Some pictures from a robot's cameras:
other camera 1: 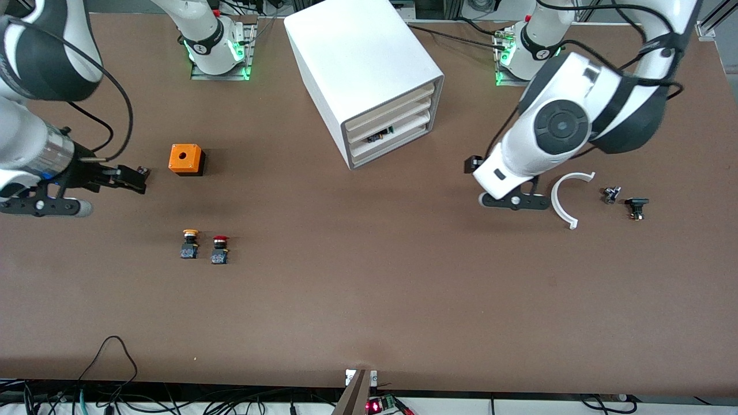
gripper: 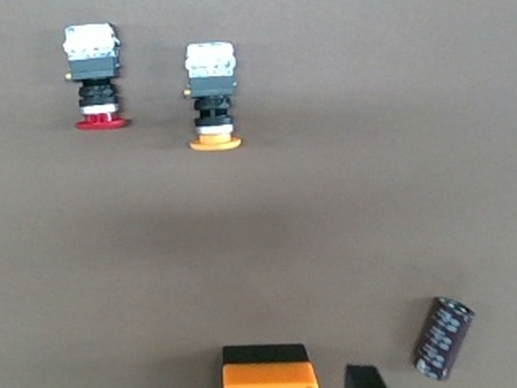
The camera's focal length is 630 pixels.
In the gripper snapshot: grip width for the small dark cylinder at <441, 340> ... 35 millimetres.
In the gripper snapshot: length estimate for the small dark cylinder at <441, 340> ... 66 millimetres.
